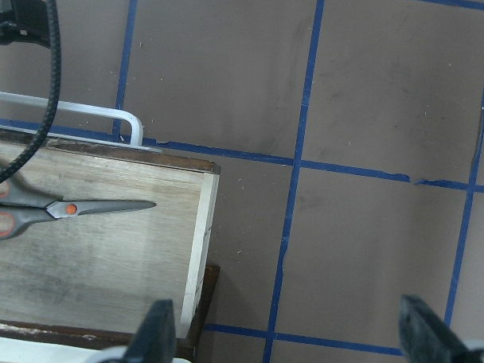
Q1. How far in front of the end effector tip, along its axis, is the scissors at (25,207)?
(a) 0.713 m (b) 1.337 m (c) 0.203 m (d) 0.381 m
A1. (c) 0.203 m

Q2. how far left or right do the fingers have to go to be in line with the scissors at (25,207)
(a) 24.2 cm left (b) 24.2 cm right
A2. (a) 24.2 cm left

